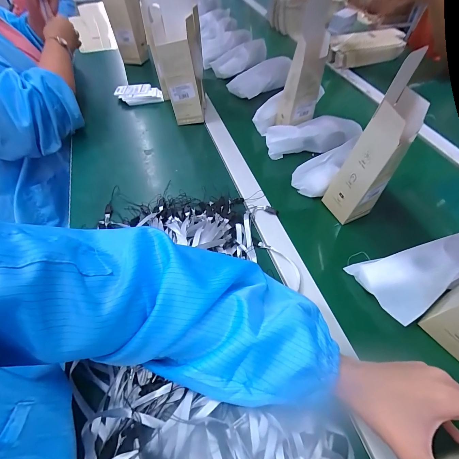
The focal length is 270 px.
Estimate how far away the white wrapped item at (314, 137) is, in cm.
55.8
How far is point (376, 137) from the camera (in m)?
0.351
